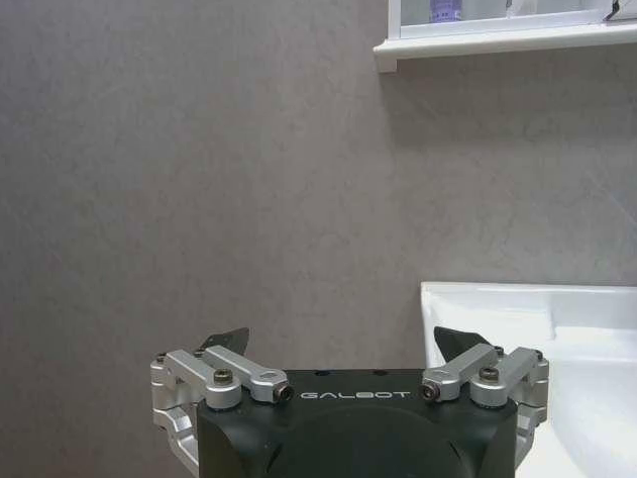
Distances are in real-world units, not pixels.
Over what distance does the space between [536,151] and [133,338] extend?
0.838 feet

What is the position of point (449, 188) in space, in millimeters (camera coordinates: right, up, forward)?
(66, 25, 197)

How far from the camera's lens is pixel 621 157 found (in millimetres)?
181

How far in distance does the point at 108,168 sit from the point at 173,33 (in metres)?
0.085

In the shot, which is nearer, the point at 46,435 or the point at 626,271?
the point at 626,271

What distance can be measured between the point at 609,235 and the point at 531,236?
3.5 cm

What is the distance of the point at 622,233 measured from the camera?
0.187 m

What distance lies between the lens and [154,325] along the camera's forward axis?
0.248 meters

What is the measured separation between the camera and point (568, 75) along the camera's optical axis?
17.8 cm

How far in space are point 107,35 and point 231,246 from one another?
134 millimetres

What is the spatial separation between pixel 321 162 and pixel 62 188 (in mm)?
163

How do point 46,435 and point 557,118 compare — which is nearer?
point 557,118

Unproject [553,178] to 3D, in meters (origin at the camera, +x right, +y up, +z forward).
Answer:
(0.112, 0.029, 0.187)

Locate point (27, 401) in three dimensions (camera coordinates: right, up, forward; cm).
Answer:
(-20.5, -11.5, 27.7)

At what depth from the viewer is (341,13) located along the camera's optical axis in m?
0.192

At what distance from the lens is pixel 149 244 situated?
0.236 metres

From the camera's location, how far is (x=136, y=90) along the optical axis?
0.219 meters

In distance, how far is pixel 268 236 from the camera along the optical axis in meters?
0.220

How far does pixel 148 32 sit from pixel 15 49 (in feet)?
0.287

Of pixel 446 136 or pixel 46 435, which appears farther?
pixel 46 435

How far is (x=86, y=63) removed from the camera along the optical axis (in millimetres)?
224
